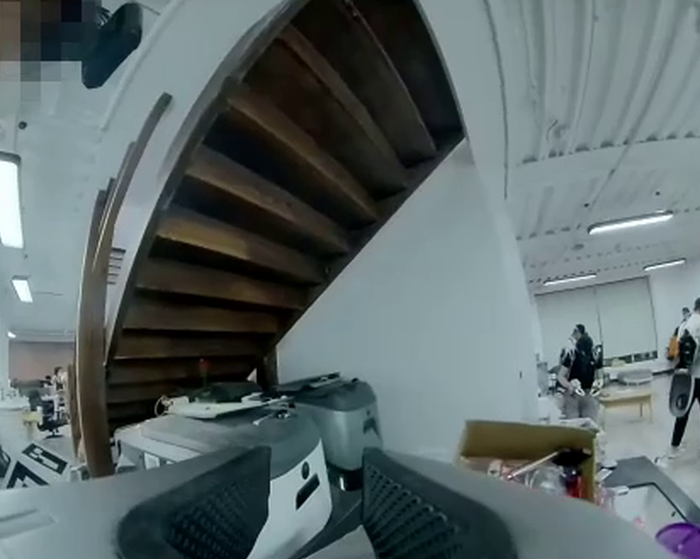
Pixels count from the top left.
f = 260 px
the spot at (410,425) camera range:
1.3 m.
depth order the spot at (386,287) vs the spot at (469,401) - farther:
The spot at (386,287).
estimated 3D distance, the spot at (352,194) to the spot at (410,425):
1.3 m.
straight-line distance the spot at (553,342) to the spot at (469,401):
4.3 m.
direct distance the spot at (423,364)–the spot at (128,301):
1.5 m.
camera depth of the spot at (423,364):
1.4 m.
